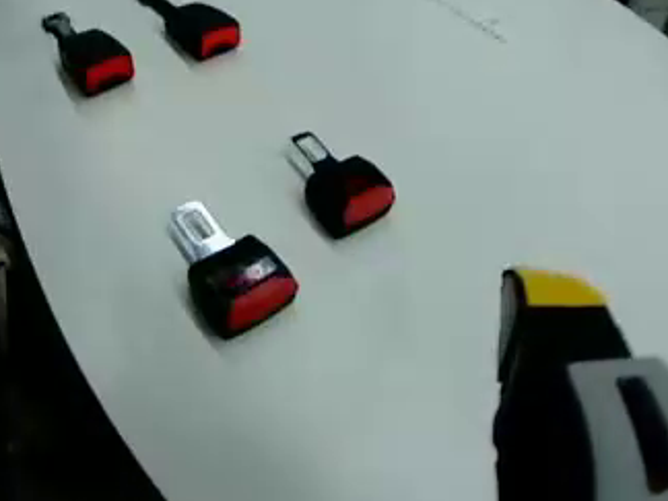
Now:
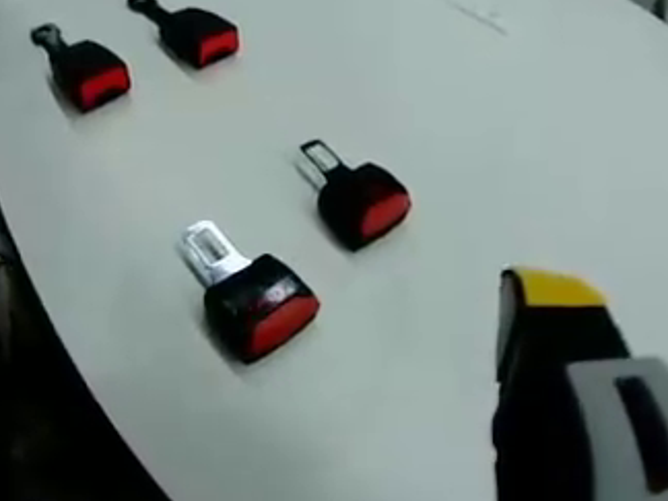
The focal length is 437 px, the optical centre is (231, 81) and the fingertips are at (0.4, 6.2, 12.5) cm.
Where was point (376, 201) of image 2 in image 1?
[359, 191]
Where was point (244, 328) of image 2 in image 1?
[223, 304]
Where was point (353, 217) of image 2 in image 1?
[337, 206]
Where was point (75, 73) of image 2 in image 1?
[82, 59]
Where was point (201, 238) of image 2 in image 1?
[189, 218]
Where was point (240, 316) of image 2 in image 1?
[221, 292]
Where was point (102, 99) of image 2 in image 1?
[105, 85]
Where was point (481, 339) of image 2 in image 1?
[479, 338]
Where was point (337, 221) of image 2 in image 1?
[321, 210]
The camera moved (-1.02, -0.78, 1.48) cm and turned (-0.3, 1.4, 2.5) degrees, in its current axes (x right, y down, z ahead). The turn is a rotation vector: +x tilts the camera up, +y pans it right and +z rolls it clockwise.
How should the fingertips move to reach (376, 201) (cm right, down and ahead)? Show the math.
In image 1: (359, 191)
Lens distortion: too large to triangulate
Depth ≈ 25.4 cm
Right of the camera ≈ 9.0 cm
Down from the camera ≈ 7.5 cm
Offset = (right, down, depth) − fingertips = (9.0, 7.5, 25.4) − (0.4, 6.2, 12.5) = (8.6, 1.3, 12.9) cm
If I closed now, would that point be between the fingertips? no
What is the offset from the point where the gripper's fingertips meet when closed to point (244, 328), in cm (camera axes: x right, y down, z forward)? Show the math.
In image 1: (223, 304)
Lens distortion: too large to triangulate
Depth ≈ 19.2 cm
Right of the camera ≈ 0.6 cm
Down from the camera ≈ 12.3 cm
Offset = (right, down, depth) − fingertips = (0.6, 12.3, 19.2) − (0.4, 6.2, 12.5) = (0.2, 6.1, 6.7) cm
If I closed now, would that point be between the fingertips? no
